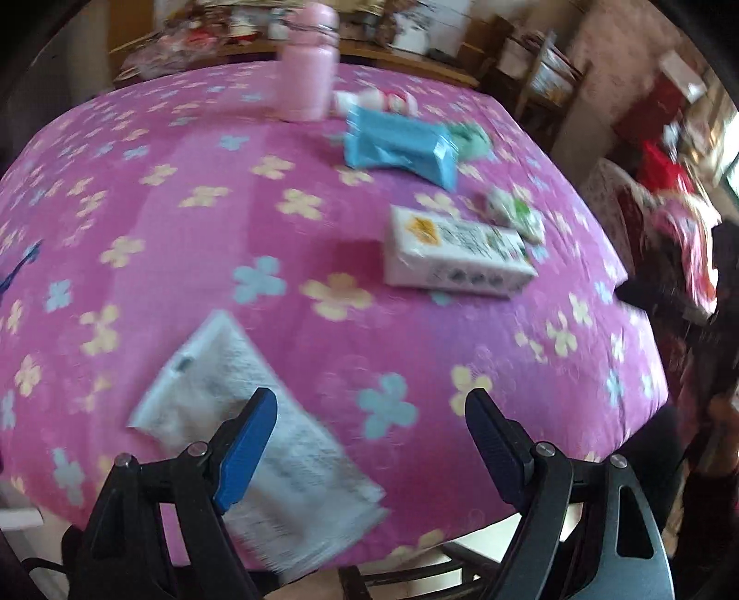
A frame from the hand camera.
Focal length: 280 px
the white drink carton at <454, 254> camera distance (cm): 18.0
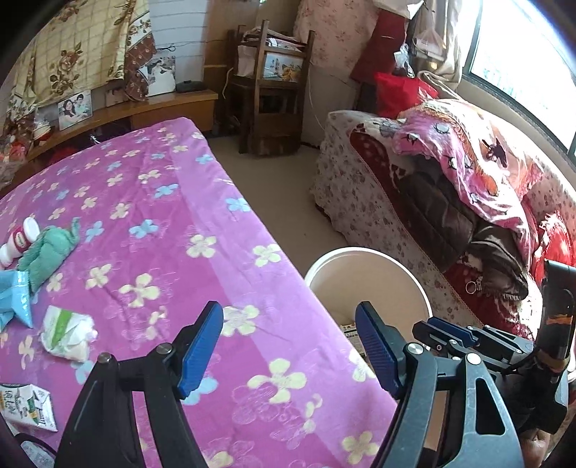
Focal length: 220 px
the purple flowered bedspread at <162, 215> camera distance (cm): 28.4
